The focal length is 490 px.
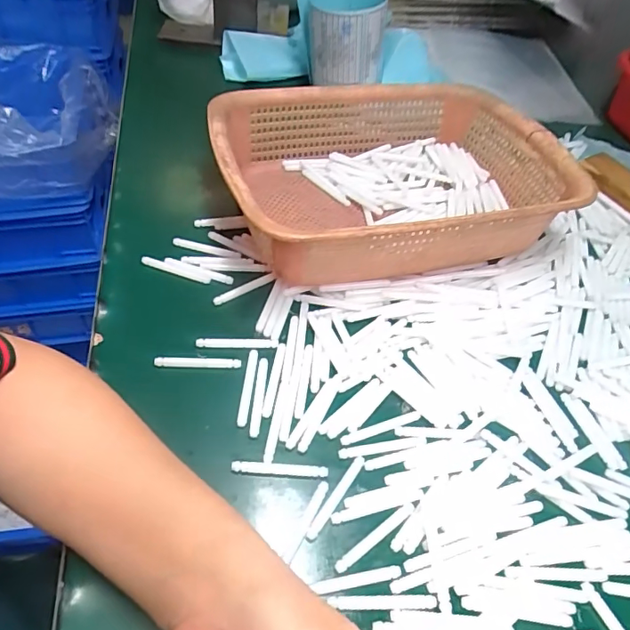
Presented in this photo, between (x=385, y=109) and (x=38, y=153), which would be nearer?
(x=385, y=109)

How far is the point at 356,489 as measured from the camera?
11.78 inches

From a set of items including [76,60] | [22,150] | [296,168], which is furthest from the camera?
[76,60]

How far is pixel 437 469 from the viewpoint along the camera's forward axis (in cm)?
30.9

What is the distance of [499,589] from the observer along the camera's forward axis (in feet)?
0.879

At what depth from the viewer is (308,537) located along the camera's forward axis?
0.919ft

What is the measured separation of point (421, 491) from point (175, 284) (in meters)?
0.236

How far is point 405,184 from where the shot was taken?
1.566 feet

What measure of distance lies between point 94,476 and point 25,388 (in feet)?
0.231

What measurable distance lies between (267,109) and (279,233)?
0.188 meters

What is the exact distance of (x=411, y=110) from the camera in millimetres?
495

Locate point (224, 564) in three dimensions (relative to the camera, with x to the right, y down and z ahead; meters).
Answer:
(-0.037, 0.102, 0.202)

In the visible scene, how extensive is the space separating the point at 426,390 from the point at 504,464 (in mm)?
67

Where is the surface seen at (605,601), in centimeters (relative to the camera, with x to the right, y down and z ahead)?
(15.8, 15.6, 27.0)

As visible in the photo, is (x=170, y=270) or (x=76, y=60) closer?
(x=170, y=270)

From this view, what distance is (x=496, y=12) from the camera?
2.407ft

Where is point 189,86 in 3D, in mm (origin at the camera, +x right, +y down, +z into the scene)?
(-173, -316, 686)

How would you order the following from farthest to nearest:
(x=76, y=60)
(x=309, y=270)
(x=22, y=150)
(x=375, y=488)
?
(x=76, y=60) → (x=22, y=150) → (x=309, y=270) → (x=375, y=488)

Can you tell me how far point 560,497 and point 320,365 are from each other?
0.170m

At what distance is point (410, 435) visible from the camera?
0.324 m

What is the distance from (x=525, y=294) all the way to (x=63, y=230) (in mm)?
671

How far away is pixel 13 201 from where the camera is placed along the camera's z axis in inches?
27.35

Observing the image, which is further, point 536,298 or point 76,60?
point 76,60
